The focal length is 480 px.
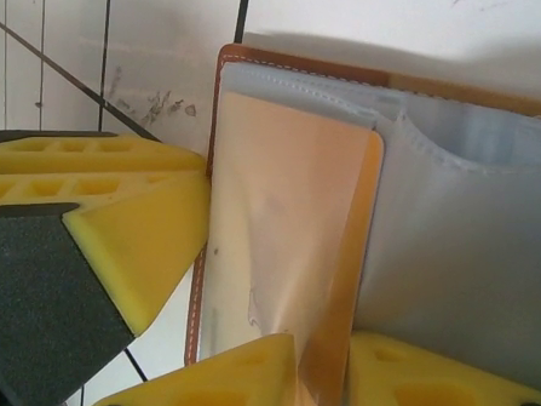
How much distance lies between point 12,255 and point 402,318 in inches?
3.17

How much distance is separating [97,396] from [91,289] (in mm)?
180

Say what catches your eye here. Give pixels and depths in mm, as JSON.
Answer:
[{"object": "orange card", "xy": [287, 223], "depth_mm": 100}]

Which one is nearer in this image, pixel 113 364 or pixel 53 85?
pixel 113 364

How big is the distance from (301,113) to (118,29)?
0.14 metres

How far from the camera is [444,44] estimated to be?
0.08 m

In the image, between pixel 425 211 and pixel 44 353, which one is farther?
pixel 44 353

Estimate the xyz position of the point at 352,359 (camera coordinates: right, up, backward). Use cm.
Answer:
(1.4, -2.6, -7.9)

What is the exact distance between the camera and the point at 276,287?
105 millimetres

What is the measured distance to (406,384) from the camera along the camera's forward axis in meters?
0.07

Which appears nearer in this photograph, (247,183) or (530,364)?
(530,364)

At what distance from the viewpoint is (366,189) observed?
82 millimetres

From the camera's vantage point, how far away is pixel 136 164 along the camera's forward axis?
0.455 feet

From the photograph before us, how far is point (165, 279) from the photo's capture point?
123mm

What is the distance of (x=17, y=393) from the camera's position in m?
0.12

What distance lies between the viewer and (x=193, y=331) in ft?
0.55

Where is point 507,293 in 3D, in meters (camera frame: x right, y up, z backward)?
(0.035, -0.014, -0.069)

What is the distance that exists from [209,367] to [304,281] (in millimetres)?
27
